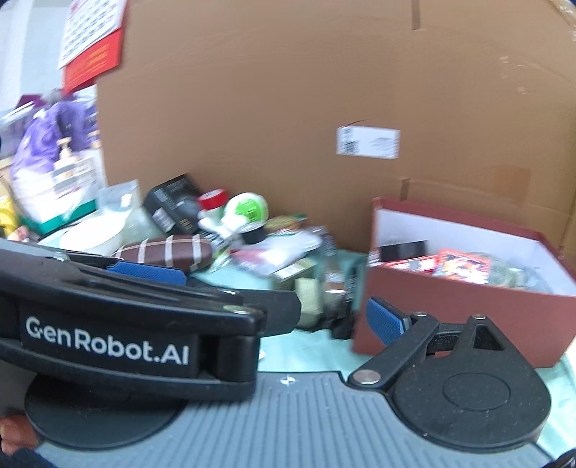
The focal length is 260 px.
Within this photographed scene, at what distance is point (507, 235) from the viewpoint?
306 mm

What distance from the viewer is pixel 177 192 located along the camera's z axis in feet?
1.378

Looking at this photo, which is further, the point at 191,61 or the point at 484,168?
the point at 191,61

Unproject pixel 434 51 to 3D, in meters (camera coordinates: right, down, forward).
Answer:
(0.189, -0.239, 0.252)

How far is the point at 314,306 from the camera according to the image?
27.5 centimetres

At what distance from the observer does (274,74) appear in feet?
1.110

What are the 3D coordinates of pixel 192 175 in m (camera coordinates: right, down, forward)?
(-0.176, -0.110, 0.462)

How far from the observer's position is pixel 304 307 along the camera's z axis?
272mm

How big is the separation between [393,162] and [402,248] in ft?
0.404

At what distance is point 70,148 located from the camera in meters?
0.569

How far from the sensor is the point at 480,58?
23.2 centimetres

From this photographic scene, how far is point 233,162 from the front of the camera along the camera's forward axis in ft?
1.393

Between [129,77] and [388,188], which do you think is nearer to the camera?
[388,188]

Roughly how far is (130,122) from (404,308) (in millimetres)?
580

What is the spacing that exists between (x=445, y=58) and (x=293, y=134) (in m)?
0.247

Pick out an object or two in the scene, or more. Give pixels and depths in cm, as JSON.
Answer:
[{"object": "black packet", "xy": [173, 205], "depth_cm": 39.7}]

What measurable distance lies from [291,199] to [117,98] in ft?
1.473

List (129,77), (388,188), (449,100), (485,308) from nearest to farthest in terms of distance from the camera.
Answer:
(485,308) → (449,100) → (388,188) → (129,77)
